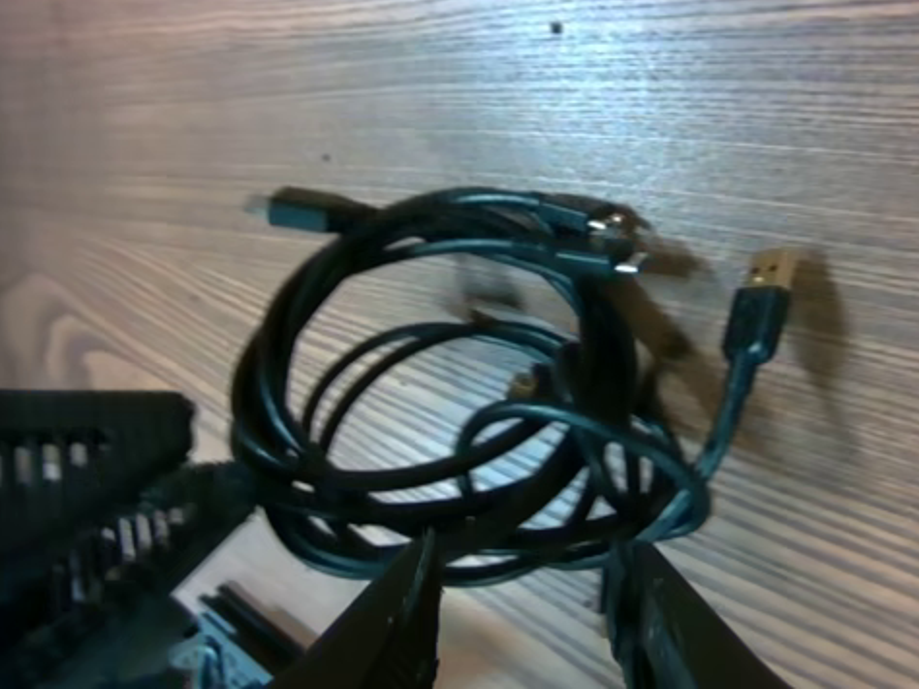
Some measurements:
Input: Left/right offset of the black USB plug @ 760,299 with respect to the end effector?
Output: Roughly 0.06 m to the right.
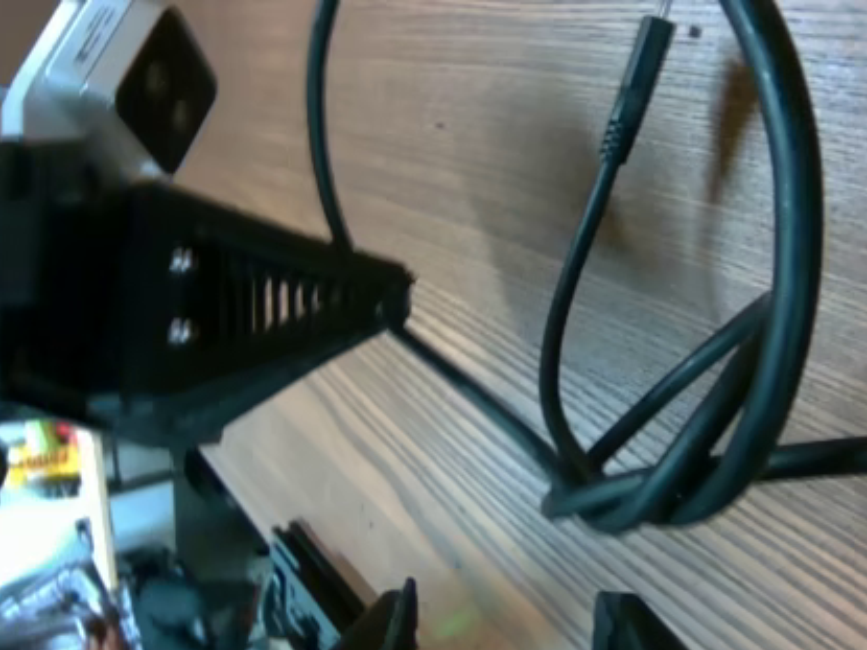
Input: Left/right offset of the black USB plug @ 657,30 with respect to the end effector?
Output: Roughly 0.04 m to the right.
